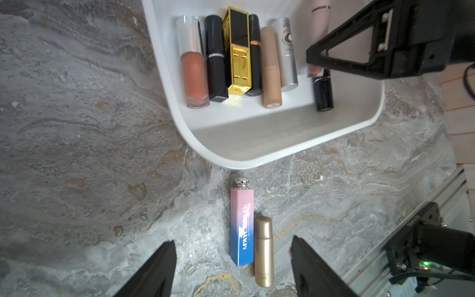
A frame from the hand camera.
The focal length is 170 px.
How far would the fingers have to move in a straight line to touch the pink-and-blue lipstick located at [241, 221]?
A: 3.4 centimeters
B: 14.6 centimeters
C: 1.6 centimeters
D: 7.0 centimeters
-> D
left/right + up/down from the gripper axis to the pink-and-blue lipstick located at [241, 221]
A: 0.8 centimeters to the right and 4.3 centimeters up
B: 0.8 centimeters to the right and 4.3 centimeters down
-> B
